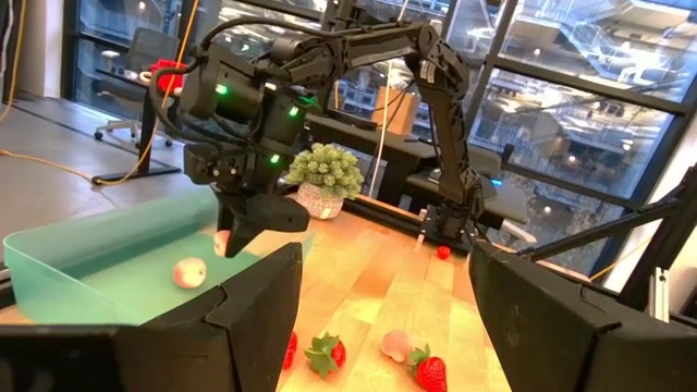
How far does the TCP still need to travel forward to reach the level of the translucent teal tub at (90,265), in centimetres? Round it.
roughly 22 cm
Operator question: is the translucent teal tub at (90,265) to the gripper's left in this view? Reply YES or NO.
YES
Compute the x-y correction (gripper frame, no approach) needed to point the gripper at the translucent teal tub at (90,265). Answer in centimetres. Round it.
left by 28 cm / down by 13 cm
